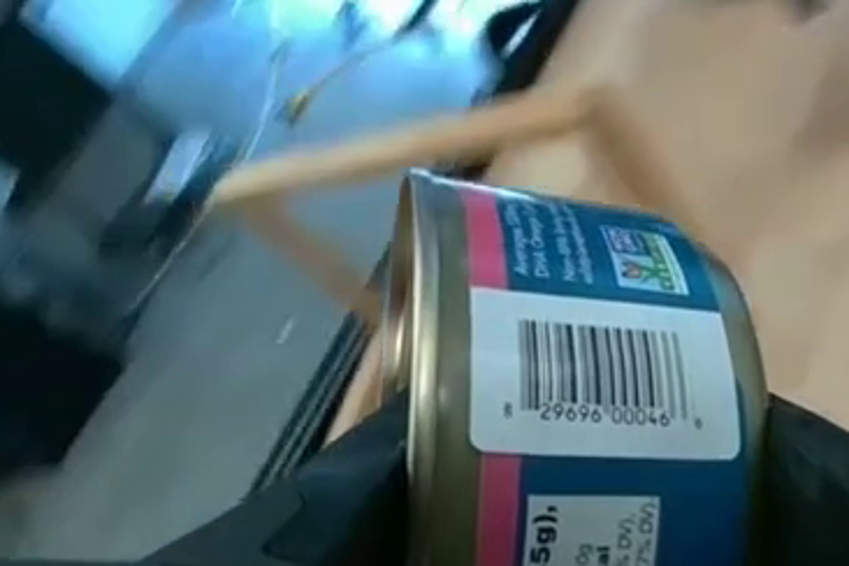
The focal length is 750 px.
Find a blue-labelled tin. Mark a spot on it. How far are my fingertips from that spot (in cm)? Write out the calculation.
Where the fingertips would meet: at (567, 425), depth ≈ 11.0 cm
Blue-labelled tin: at (576, 448), depth ≈ 8.3 cm
Ahead = object depth - fingertip depth = 8.3 - 11.0 = -2.7 cm
Right of the fingertips ≈ -0.1 cm
Down from the fingertips ≈ -0.2 cm
Distance = √(ahead² + right² + down²) = √((-2.7)² + (-0.1)² + (-0.2)²) = 2.7 cm
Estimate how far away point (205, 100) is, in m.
3.146
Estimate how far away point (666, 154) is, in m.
0.480
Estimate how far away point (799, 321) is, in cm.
36.3
